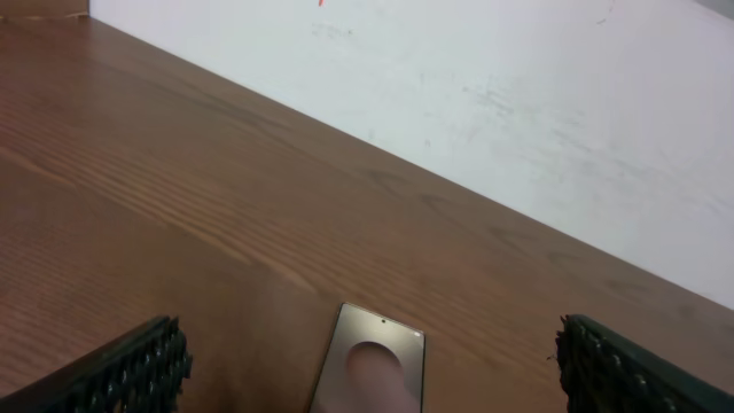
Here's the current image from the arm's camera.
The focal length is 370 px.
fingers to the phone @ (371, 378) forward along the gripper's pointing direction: 11.7cm
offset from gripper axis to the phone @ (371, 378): 0.1cm right and 15.8cm down
